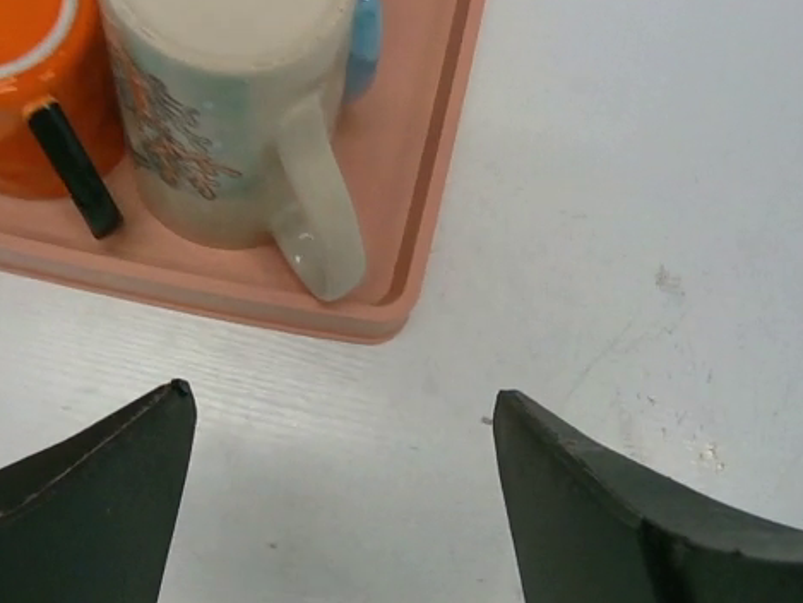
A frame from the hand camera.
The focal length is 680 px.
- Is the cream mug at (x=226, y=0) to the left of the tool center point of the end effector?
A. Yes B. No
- A
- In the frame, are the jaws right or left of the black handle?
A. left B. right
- B
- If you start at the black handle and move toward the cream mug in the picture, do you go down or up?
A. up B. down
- A
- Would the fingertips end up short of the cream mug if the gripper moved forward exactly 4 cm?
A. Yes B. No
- A
